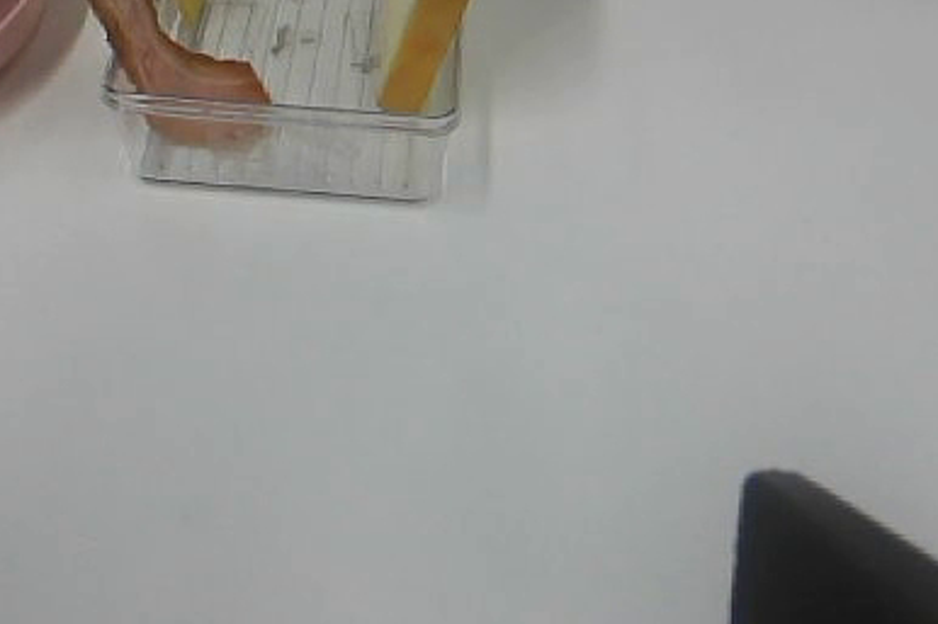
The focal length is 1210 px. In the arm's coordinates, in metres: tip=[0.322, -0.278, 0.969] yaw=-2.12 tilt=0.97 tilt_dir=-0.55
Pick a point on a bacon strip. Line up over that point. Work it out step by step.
Bacon strip: pixel (154, 59)
Spot straight below the gripper: below the picture
Gap right in the picture ≈ -0.059 m
Gap up in the picture ≈ 0.280 m
Picture right, in the arm's axes = (cos(yaw), sin(yaw)) = (cos(-2.12), sin(-2.12)) = (-0.522, -0.853)
Picture up, in the arm's axes = (-sin(yaw), cos(yaw)) = (0.853, -0.522)
Move = gap right × picture right + gap up × picture up = -0.059 × (-0.522, -0.853) + 0.280 × (0.853, -0.522) = (0.270, -0.096) m
New position = tip + move = (0.322, -0.278) + (0.270, -0.096) = (0.592, -0.374) m
Length of the move = √(0.270² + (-0.096)²) = 0.287 m
Lined up before the move (within 0.02 m)? 0.287 ≥ 0.02, so no
